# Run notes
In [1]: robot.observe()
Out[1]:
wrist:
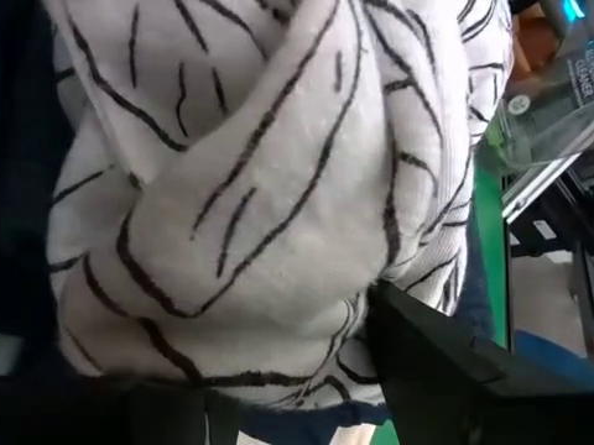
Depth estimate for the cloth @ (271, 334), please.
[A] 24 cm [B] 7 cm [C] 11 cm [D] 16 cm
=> [B]
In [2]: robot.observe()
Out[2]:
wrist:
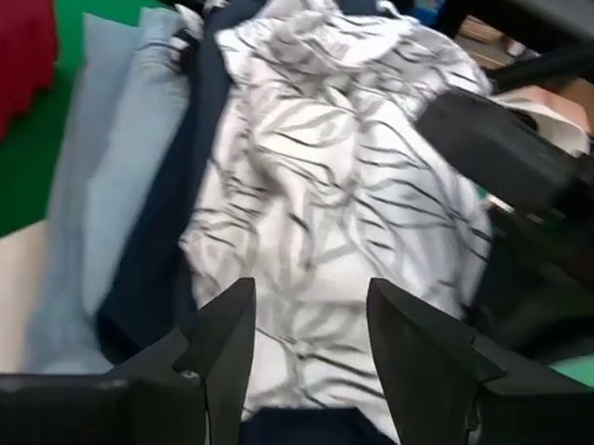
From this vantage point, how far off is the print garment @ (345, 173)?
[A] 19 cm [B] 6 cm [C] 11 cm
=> [A]
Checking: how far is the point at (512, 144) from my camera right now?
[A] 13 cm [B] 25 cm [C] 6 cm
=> [A]
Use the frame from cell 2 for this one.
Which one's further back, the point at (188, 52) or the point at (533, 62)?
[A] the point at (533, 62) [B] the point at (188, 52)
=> [A]
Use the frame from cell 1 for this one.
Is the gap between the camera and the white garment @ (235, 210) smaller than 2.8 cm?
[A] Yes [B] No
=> [B]
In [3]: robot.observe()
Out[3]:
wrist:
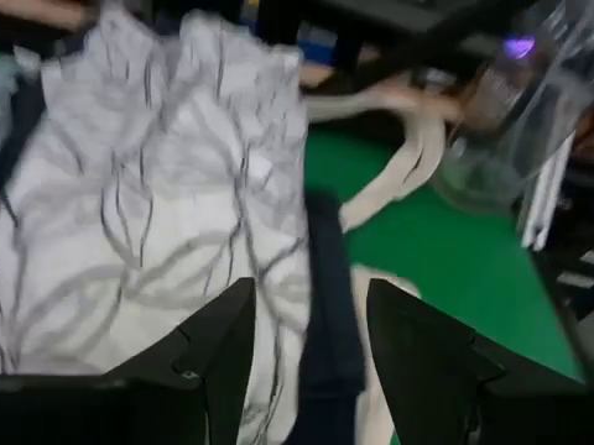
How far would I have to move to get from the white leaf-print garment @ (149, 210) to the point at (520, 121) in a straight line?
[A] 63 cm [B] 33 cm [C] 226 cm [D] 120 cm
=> [B]
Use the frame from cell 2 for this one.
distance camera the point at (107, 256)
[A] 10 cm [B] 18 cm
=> [B]
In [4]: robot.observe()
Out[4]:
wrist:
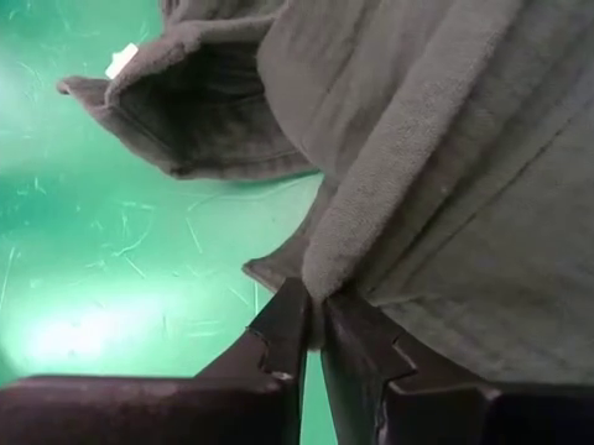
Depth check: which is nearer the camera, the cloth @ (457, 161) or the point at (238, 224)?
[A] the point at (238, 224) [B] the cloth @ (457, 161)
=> [B]
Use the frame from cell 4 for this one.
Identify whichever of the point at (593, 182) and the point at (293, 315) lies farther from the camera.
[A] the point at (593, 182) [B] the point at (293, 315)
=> [A]
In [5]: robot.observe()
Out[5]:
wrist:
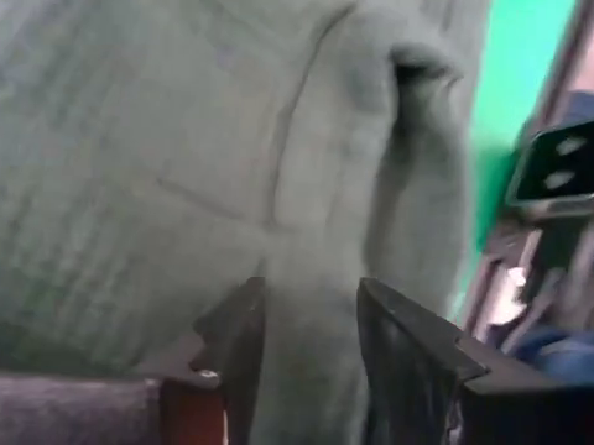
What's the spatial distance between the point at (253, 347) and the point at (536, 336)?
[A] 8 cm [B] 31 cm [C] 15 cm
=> [C]
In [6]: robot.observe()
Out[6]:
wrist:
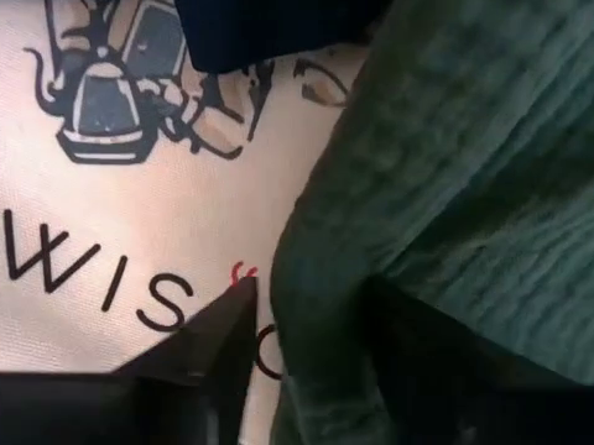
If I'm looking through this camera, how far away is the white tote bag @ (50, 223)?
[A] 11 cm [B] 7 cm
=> [A]
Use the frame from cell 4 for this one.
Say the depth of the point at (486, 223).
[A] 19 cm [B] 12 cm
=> [B]
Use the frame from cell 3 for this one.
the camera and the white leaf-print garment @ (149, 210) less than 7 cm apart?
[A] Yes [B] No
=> [B]
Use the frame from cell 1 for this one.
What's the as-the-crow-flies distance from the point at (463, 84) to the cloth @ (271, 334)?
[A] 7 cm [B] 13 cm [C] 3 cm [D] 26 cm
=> [A]
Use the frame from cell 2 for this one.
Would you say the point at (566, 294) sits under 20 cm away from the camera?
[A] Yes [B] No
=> [A]
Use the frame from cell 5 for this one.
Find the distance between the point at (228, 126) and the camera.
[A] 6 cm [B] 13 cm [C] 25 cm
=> [B]
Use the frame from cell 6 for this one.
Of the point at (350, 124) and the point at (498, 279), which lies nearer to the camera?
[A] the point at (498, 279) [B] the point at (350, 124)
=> [B]
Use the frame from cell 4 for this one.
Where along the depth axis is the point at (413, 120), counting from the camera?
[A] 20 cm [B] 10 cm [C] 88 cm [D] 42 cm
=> [B]
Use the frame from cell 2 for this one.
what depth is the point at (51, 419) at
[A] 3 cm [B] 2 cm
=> [A]
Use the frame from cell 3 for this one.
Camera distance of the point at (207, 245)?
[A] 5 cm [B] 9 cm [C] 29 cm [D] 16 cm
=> [D]
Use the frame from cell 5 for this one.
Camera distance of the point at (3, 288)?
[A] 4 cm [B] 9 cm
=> [B]
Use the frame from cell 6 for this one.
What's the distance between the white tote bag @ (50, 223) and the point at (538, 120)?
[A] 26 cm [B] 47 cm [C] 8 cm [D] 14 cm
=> [D]
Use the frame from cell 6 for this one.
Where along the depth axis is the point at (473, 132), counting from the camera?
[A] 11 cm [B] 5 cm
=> [A]
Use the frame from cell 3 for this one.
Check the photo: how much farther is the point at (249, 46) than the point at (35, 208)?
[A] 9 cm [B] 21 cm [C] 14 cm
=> [C]
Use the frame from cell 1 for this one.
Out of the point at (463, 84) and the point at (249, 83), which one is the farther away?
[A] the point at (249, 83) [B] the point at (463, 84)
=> [B]
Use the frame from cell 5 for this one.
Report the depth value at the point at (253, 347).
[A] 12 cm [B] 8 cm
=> [B]
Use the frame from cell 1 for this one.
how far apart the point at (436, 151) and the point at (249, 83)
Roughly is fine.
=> 4 cm
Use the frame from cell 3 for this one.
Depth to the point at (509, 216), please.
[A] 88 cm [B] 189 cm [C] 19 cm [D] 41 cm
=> [D]
